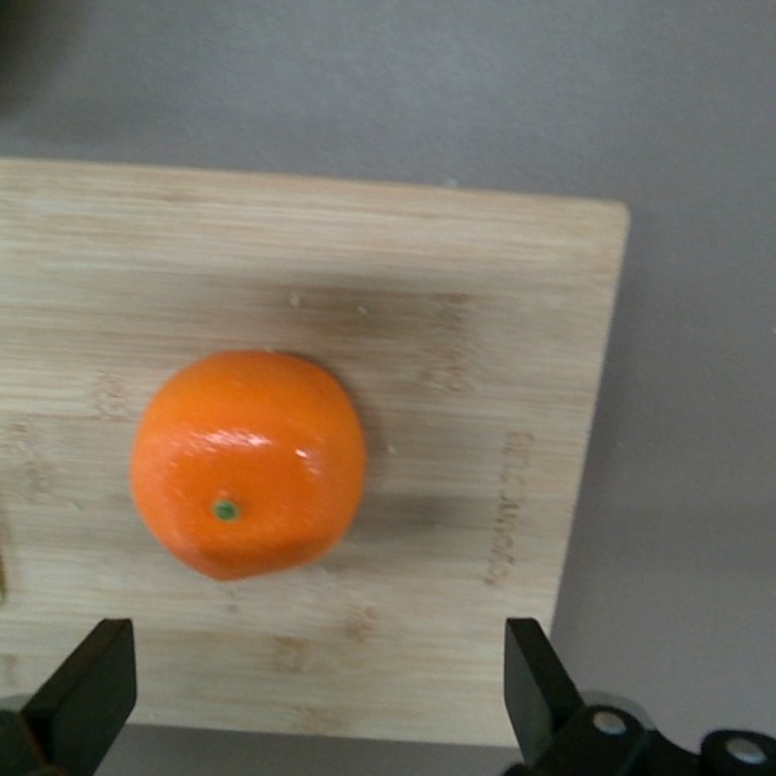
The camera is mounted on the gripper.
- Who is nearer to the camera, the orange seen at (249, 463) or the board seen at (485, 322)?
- The orange.
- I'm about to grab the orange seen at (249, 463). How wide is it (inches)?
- 2.9 inches.
